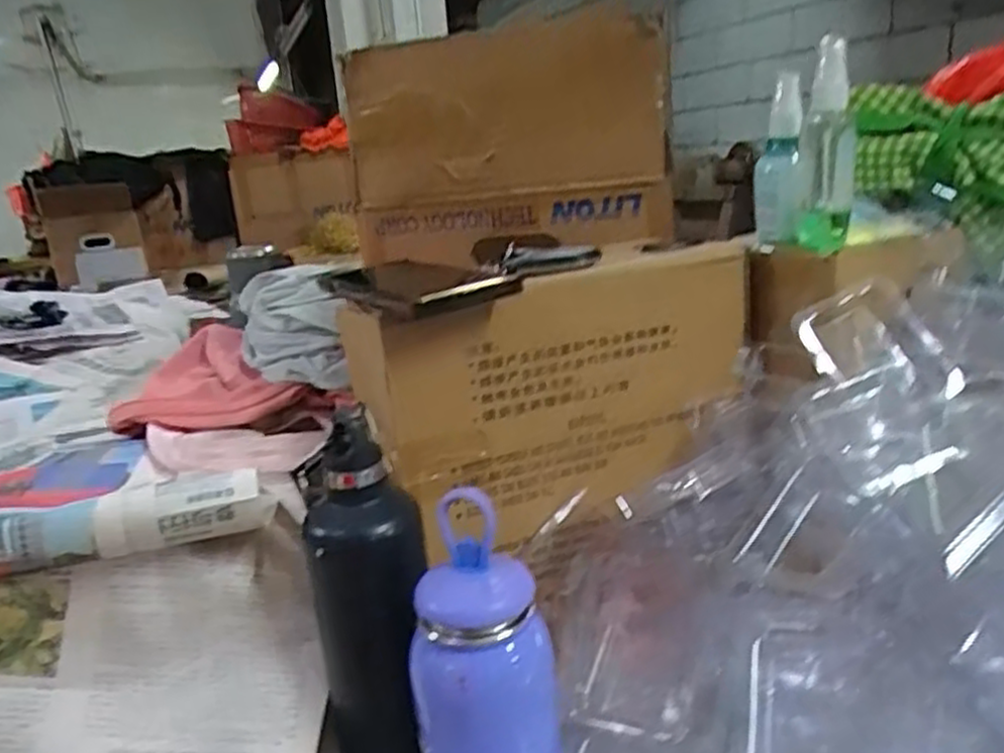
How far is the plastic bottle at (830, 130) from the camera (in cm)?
54.7
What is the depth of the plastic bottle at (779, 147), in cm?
57.8
